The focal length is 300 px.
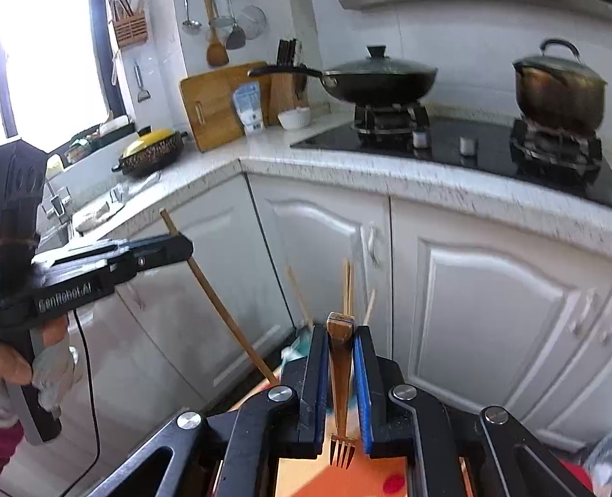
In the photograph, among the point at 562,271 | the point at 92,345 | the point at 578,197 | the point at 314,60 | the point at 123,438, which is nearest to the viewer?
the point at 578,197

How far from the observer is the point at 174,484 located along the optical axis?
4.5cm

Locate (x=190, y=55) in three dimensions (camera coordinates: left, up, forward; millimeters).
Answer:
(420, 672, 814)

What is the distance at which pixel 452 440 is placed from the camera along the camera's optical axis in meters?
0.06

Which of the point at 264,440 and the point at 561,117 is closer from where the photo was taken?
the point at 264,440

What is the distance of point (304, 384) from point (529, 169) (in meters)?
0.54

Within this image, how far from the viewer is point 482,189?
14.75 inches

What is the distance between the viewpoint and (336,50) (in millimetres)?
972

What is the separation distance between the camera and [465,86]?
737 millimetres

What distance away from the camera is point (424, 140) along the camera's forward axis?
51.9 centimetres

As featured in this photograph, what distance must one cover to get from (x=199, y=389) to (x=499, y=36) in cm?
148.1

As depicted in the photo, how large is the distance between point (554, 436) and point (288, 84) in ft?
4.66

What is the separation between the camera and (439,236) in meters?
0.49

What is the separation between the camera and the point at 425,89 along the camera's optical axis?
614 mm

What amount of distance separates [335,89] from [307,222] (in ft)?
1.12

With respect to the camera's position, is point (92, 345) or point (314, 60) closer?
point (92, 345)

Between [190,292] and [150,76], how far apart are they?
2.920ft

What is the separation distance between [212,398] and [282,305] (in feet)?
1.45

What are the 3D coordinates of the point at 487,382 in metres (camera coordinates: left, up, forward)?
(-0.446, -0.334, 0.581)

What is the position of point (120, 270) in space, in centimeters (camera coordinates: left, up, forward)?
(10.4, -1.1, 14.2)

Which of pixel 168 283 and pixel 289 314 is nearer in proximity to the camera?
pixel 168 283

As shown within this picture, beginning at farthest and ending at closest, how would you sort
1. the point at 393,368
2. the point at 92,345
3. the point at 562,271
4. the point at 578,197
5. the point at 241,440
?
the point at 92,345, the point at 562,271, the point at 578,197, the point at 393,368, the point at 241,440

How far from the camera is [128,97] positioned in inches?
36.04
